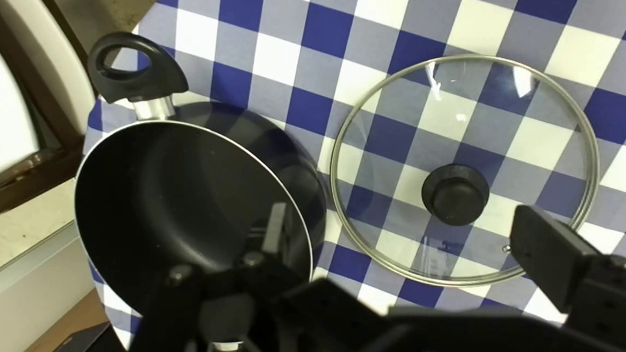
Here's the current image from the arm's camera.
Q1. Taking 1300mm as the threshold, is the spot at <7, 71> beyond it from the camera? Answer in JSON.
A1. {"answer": false}

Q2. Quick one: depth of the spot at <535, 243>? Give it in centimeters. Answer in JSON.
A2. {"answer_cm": 14.1}

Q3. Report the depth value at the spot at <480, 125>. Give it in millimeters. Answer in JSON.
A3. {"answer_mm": 373}

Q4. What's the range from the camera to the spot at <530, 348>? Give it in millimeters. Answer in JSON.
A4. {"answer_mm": 84}

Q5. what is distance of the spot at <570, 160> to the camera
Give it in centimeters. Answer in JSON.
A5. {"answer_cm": 36.5}

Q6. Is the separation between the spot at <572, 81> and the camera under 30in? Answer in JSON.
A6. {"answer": true}

